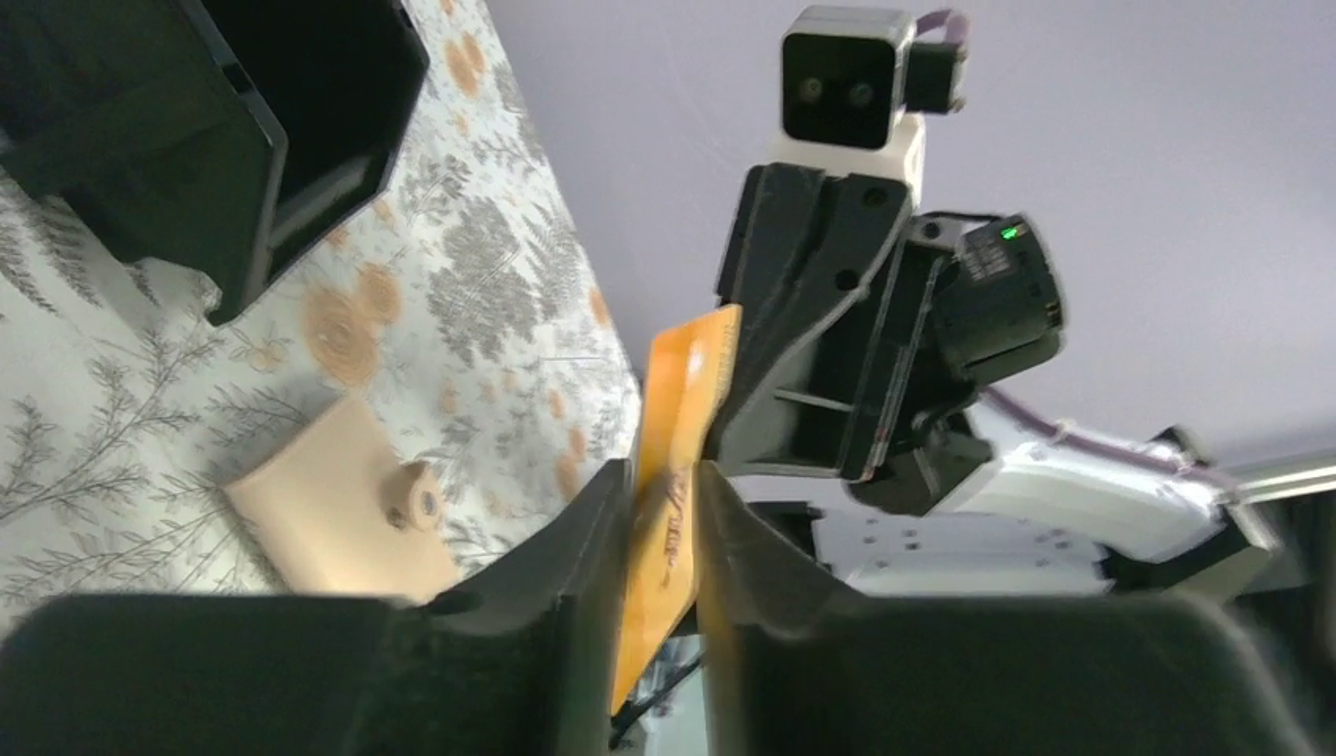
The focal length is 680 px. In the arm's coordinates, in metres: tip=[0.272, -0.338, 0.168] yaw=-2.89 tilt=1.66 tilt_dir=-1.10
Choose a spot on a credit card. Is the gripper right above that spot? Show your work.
Credit card: pixel (668, 490)
Spot straight below the gripper: (122, 620)
Error right in the image ≈ -0.005 m (measured parallel to the ground, though from here the point appears right of the landing spot)
Error up in the image ≈ -0.012 m (measured parallel to the ground, though from here the point appears above the landing spot)
Image right, in the arm's axes = (cos(yaw), sin(yaw)) = (cos(-2.89), sin(-2.89)) = (-0.969, -0.249)
Image up, in the arm's axes = (-sin(yaw), cos(yaw)) = (0.249, -0.969)
Move = error right × image right + error up × image up = -0.005 × (-0.969, -0.249) + (-0.012) × (0.249, -0.969) = (0.002, 0.013) m
Goal = tip + move = (0.272, -0.338) + (0.002, 0.013) = (0.274, -0.325) m
Length of the move = √(0.002² + 0.013²) = 0.013 m
Lined up (within 0.02 m)? 0.013 < 0.02, so yes
